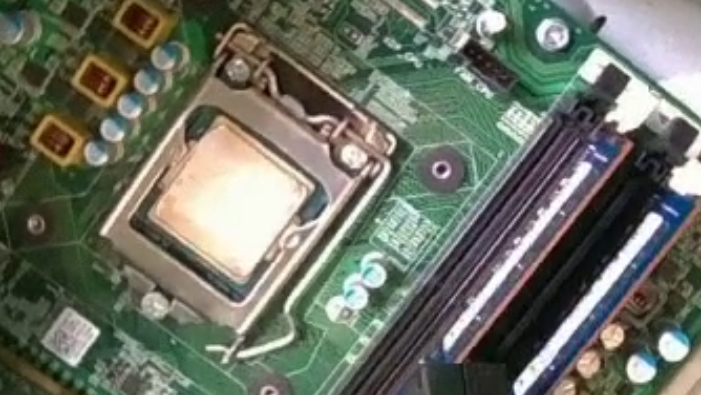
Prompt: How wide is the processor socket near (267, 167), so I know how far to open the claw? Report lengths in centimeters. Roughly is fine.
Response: ~5 cm

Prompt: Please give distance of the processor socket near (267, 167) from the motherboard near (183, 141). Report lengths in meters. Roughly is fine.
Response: ~0.02 m

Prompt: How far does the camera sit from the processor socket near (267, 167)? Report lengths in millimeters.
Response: ~207 mm

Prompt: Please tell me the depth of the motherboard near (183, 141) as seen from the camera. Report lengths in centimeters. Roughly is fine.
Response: ~21 cm

